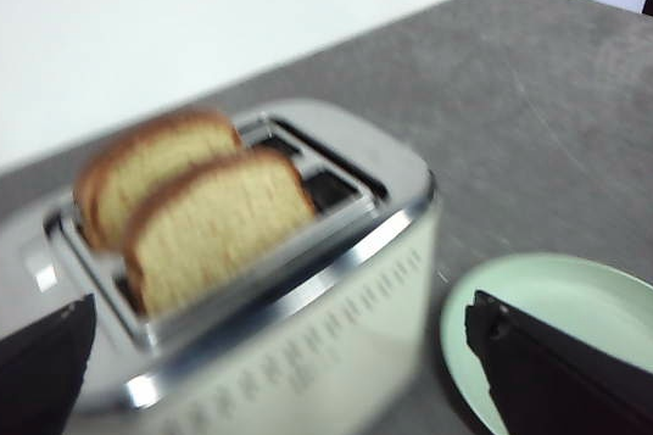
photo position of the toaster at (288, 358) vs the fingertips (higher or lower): Lower.
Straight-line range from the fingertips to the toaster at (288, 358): 161 millimetres.
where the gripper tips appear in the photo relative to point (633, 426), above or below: Above.
